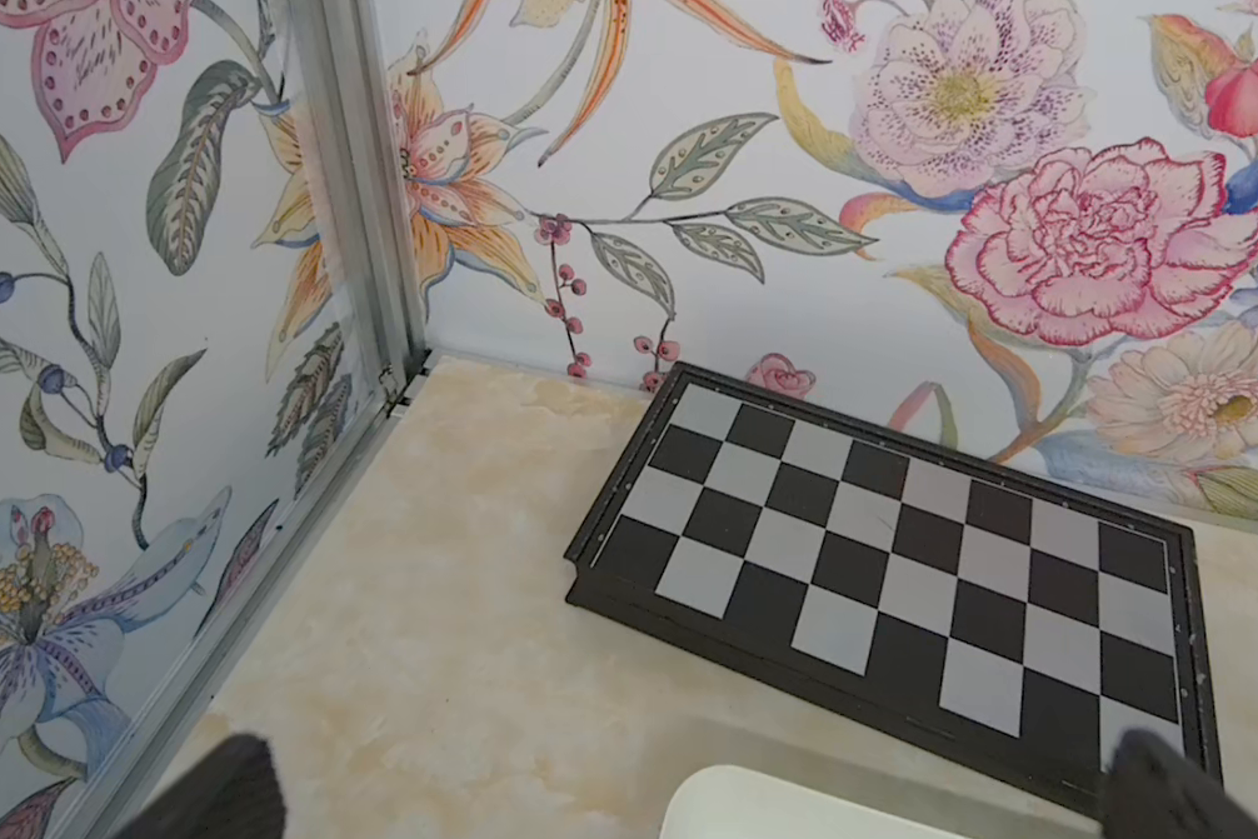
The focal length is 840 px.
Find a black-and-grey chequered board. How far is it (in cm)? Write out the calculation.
Pixel: (919, 588)
Edge pixels: (616, 467), (1205, 697)
Size in the image = √((1205 - 616)² + (697 - 467)²) = 632 px
True size ≈ 31.0 cm
Depth = focal length × true size / size in the image = 840 × 31.0 / 632 = 41.2 cm
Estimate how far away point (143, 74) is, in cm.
37.3
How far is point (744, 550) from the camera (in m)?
0.44
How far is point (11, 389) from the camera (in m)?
0.34
